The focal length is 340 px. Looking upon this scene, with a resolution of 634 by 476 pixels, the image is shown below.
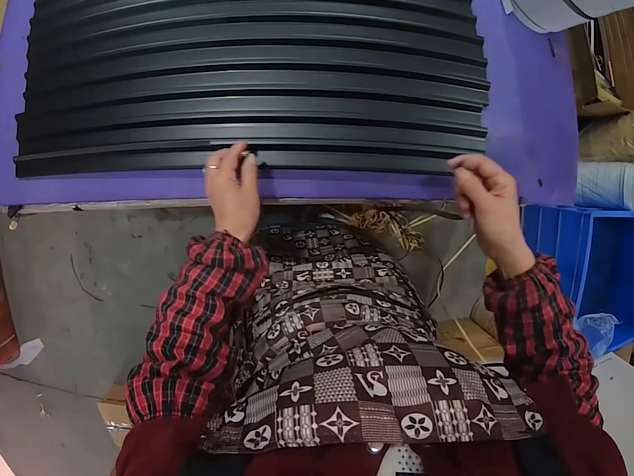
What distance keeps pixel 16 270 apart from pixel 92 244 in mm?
549

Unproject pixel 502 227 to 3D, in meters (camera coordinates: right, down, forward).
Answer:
(0.185, -0.009, 0.300)

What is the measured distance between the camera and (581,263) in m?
0.91

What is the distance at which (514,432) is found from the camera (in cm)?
17.8

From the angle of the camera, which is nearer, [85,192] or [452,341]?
[85,192]

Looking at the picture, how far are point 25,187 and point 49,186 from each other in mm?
58

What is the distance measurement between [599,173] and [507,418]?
4.426 ft

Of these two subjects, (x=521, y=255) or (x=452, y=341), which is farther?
(x=452, y=341)

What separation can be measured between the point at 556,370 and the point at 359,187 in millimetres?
374

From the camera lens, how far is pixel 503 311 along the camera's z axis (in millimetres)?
317

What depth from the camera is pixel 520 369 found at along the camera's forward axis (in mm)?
309

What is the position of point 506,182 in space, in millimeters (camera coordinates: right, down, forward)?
(191, -53, 299)

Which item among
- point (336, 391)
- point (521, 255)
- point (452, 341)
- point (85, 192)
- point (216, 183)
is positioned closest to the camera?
point (336, 391)

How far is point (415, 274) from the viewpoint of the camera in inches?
50.92

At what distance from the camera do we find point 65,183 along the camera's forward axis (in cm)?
46.4

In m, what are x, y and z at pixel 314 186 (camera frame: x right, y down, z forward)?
(-0.003, -0.077, 0.502)

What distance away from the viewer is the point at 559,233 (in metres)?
1.04

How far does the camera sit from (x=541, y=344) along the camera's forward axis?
0.28 m

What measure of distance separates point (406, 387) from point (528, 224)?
1.33 m

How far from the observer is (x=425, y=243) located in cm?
128.1

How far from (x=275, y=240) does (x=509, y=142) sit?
1.690 ft

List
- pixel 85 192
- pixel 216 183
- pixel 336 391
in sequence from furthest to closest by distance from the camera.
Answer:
pixel 85 192, pixel 216 183, pixel 336 391
